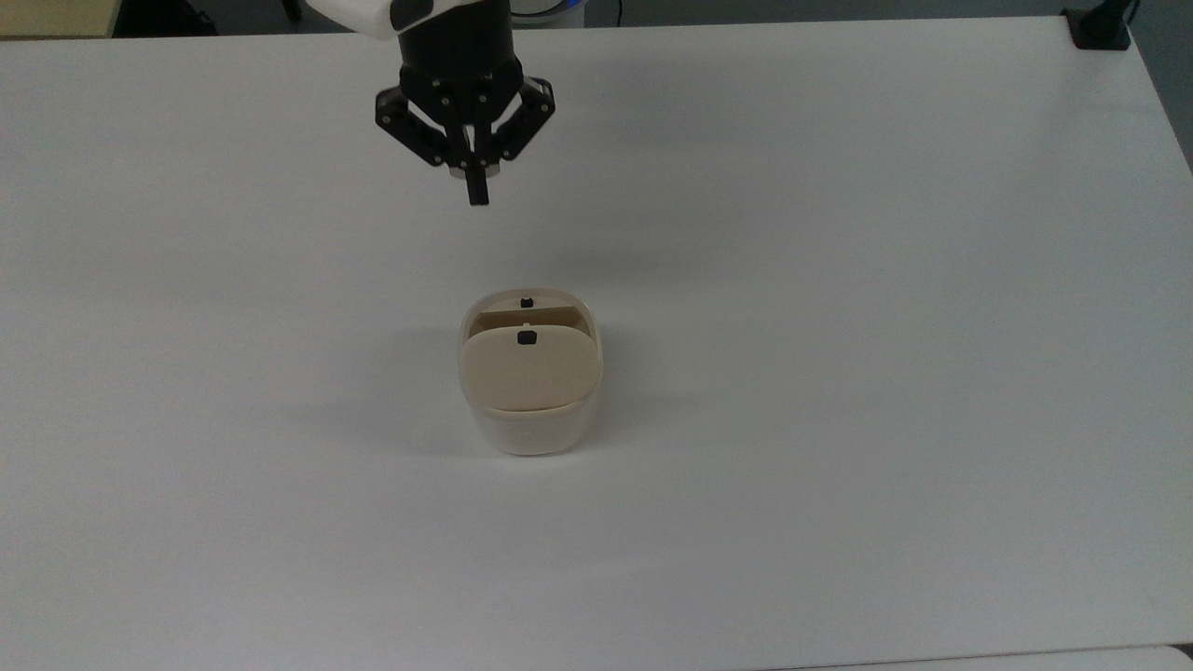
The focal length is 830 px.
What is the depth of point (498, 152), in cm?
61.3
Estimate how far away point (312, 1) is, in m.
0.466
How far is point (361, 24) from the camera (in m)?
0.451
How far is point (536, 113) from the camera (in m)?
0.585
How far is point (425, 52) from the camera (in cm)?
51.6
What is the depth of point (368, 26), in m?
0.449
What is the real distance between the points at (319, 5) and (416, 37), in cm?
6.5
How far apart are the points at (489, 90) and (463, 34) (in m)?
0.064
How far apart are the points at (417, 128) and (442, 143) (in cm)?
2.4
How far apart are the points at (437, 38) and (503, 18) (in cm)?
4.5
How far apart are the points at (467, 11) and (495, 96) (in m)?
0.075
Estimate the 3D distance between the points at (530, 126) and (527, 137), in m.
0.010
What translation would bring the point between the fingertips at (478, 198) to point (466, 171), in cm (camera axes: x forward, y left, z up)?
-3.4, 0.4, 1.4
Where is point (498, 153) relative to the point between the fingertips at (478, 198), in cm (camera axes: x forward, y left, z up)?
-4.0, -2.0, 2.6
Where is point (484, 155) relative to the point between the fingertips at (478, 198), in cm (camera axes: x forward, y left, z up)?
-4.6, -1.1, 2.4
